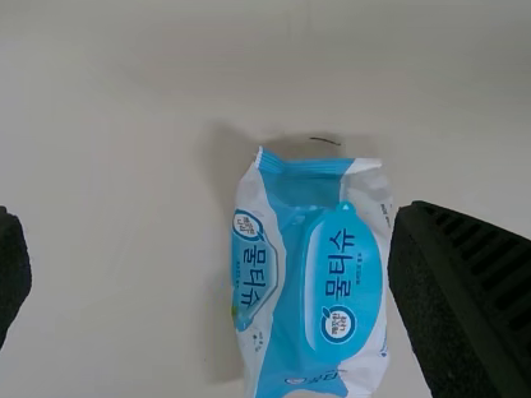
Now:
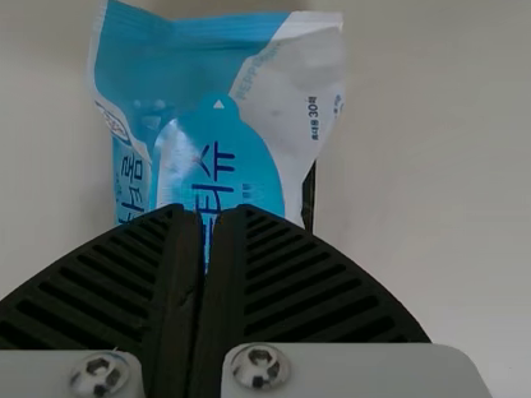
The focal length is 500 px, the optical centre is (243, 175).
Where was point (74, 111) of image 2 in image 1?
[206, 220]
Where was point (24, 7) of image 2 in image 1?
[179, 150]
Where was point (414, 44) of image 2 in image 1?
[397, 176]
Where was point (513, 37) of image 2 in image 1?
[444, 173]
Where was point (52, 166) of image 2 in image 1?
[189, 259]
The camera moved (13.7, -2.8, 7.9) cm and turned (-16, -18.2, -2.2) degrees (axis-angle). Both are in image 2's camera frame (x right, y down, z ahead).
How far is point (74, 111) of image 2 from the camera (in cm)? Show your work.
Same point in image 1: (206, 220)
Lens distortion: small
Without the rotation = (206, 220) rotated by (16, 18.2, 2.2) degrees = (370, 79)
Parallax in x = 370 - 74 = 296 px
Pixels from centre = 370 - 243 = 127 px
Depth = (focal length × move right - pixels from centre × move ahead) / parallax = (500 × 13.7 - 127 × 7.9) / 296 = (6850 - 1003.3) / 296 = 5846.7 / 296 = 19.8 cm
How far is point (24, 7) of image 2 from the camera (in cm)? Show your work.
Same point in image 1: (179, 150)
Lens distortion: small
Without the rotation = (179, 150) rotated by (16, 18.2, 2.2) degrees = (345, 2)
Parallax in x = 345 - 24 = 321 px
Pixels from centre = 345 - 243 = 102 px
Depth = (focal length × move right - pixels from centre × move ahead) / parallax = (500 × 13.7 - 102 × 7.9) / 321 = (6850 - 805.8) / 321 = 6044.2 / 321 = 18.8 cm
